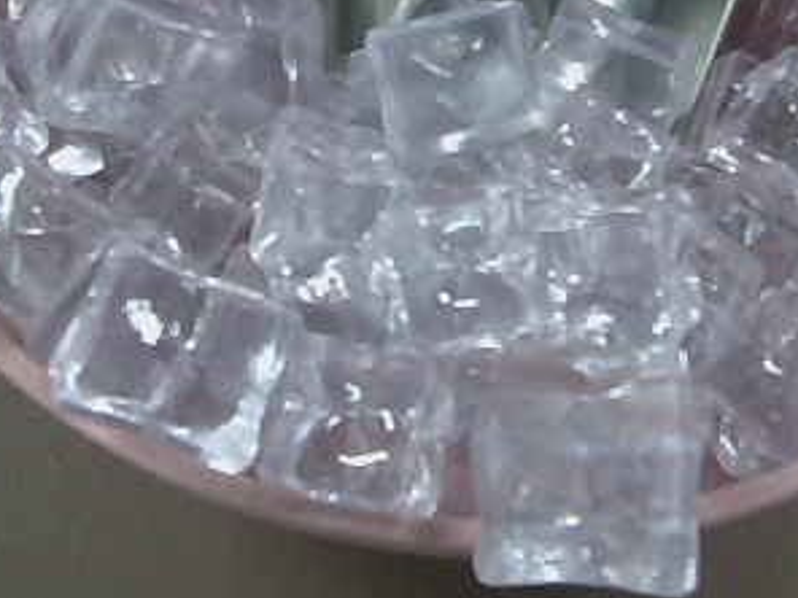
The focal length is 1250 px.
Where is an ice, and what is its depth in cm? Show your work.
Location: (138, 327)
Edges: (143, 428), (209, 277)
Size in pixels = sqrt((209 - 143)**2 + (428 - 277)**2) = 165 px
Physical size ~ 2.3 cm
Depth = focal length * physical size / size in pixels = 1250 * 2.3 / 165 = 17.4 cm
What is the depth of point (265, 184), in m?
0.19
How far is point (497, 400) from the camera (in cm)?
17.5
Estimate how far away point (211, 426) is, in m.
0.17
